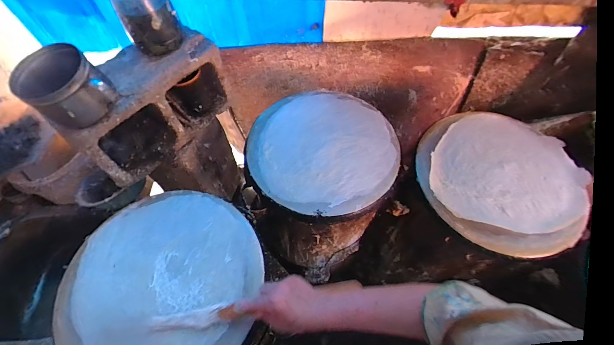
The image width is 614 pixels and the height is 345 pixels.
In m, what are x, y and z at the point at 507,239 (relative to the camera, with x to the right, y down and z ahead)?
(0.415, 0.139, 0.618)

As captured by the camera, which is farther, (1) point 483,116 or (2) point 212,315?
(1) point 483,116

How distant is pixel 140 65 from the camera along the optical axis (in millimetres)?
682

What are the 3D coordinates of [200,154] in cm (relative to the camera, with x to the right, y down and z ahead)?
(-31.1, -5.4, 87.5)

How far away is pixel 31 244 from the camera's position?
2.960 feet

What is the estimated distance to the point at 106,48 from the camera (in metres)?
0.953

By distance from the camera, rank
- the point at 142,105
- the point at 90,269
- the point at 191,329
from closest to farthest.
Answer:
the point at 191,329 → the point at 90,269 → the point at 142,105

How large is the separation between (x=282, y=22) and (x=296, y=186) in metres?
0.491

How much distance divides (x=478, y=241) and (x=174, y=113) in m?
0.769

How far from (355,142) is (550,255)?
0.462 metres

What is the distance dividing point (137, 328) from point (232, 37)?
31.35 inches

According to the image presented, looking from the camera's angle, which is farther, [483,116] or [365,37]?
[365,37]

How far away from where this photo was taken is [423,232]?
779mm

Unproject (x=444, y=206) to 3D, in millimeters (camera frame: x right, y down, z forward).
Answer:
(300, 74, 649)

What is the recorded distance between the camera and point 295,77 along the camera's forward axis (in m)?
1.005

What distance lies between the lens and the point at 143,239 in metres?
0.597

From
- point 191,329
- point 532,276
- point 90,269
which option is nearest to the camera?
point 191,329

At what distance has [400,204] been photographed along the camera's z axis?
2.549 ft

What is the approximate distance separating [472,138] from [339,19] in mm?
478

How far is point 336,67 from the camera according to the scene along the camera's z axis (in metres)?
0.952

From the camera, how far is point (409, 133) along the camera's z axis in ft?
4.080

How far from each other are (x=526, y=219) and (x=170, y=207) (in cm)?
76.9

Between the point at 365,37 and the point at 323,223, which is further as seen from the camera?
the point at 365,37
